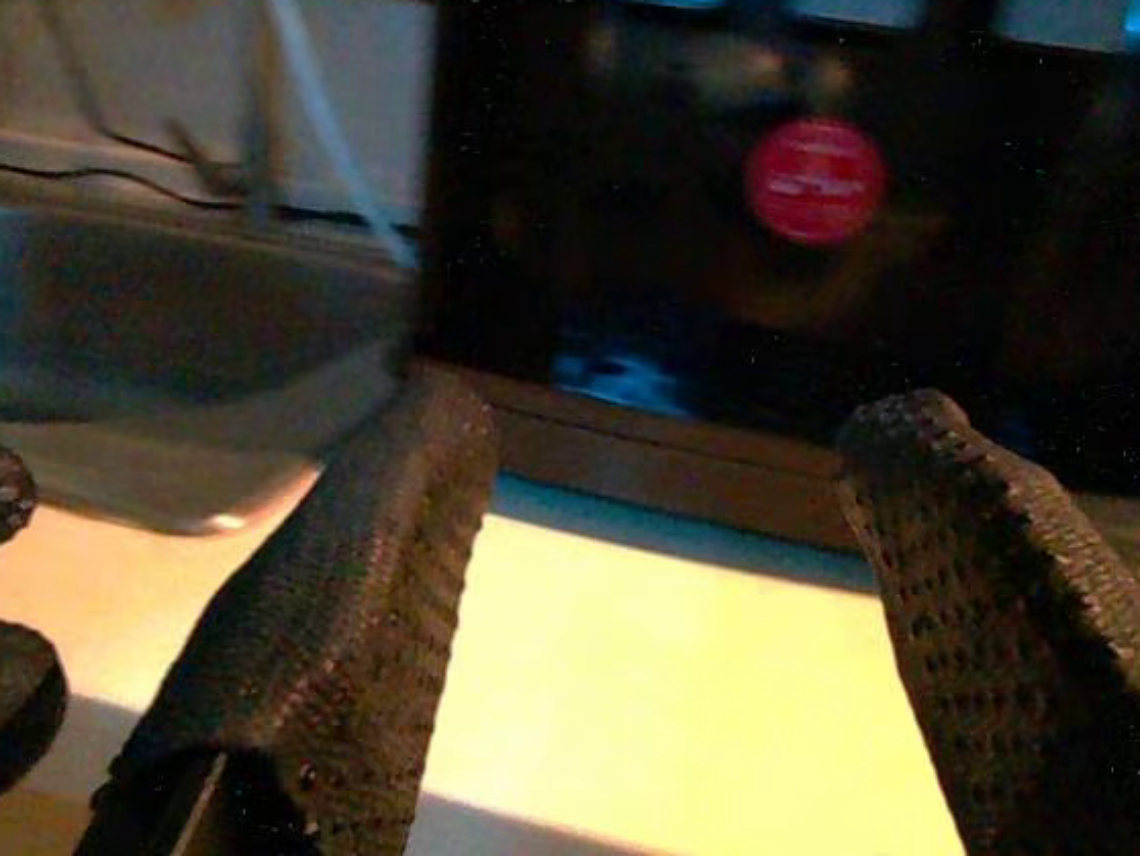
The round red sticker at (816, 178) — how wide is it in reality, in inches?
2.0 in
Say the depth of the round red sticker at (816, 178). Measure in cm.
30.4 cm
